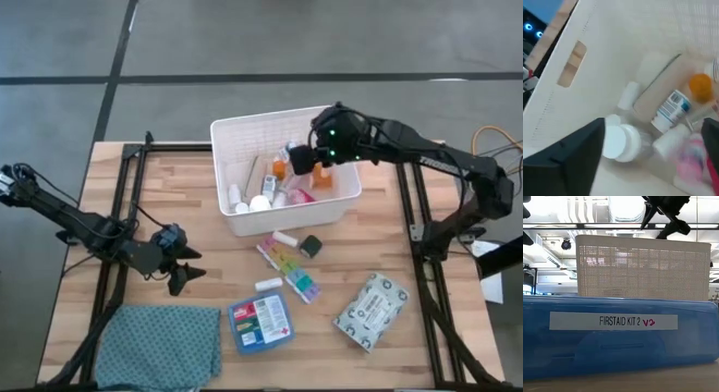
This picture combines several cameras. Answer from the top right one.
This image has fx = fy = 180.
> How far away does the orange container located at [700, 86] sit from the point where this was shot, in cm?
The orange container located at [700, 86] sits about 33 centimeters away.
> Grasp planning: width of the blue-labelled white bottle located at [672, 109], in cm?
About 4 centimeters, judging by the image.
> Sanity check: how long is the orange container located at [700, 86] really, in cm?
6 centimeters or so.
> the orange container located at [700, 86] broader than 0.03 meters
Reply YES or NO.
YES
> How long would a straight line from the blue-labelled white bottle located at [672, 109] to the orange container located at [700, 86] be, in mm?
I'd say 67 millimeters.
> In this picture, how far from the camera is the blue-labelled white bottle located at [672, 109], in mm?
The depth is 339 millimeters.
